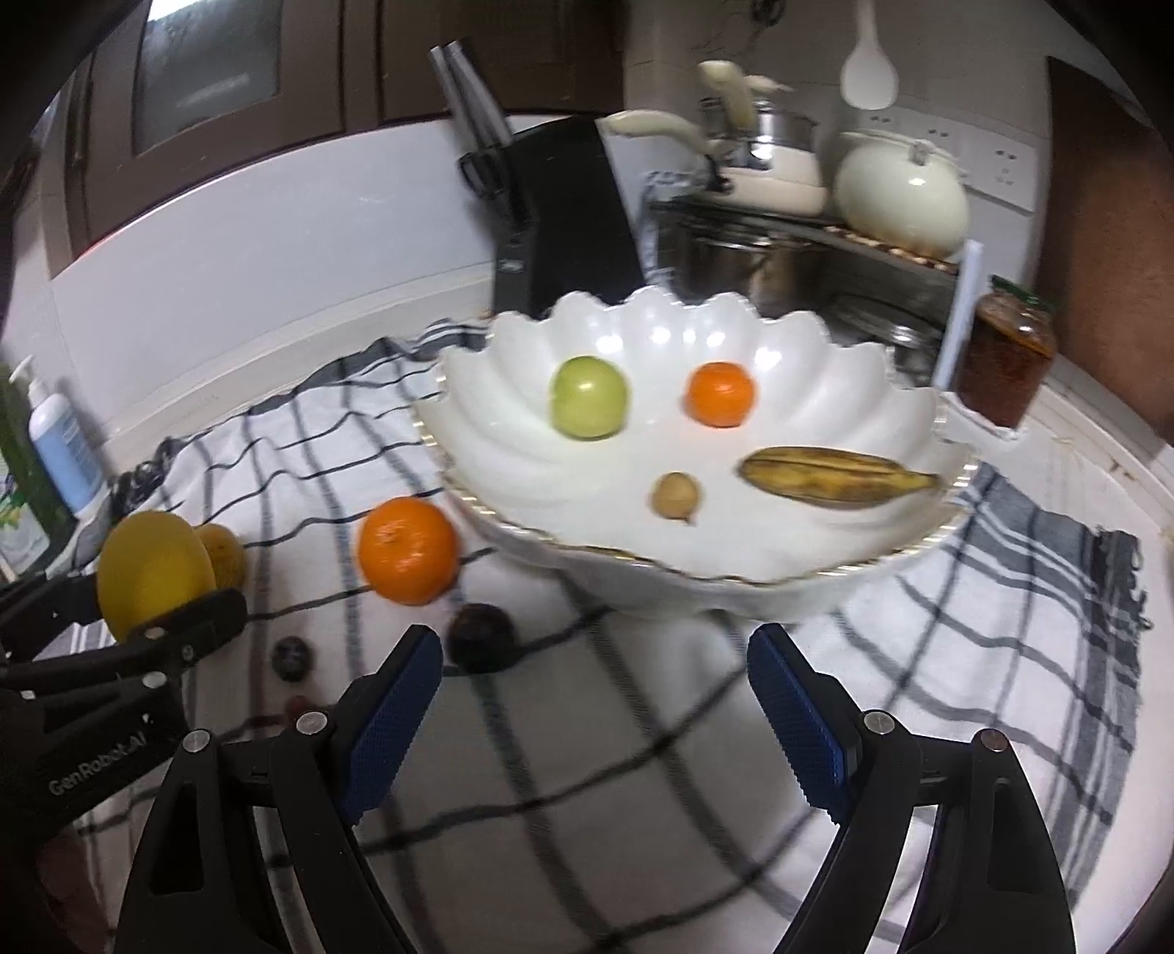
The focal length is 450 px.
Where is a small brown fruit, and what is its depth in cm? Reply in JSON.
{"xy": [676, 497], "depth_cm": 20.7}
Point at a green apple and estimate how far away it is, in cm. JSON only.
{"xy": [588, 396], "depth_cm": 24.8}
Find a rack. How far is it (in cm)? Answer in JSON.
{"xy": [801, 225], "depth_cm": 37.7}
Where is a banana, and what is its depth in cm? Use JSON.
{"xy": [837, 478], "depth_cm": 20.1}
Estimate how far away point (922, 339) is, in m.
0.34
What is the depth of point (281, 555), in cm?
21.1
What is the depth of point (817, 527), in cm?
21.0
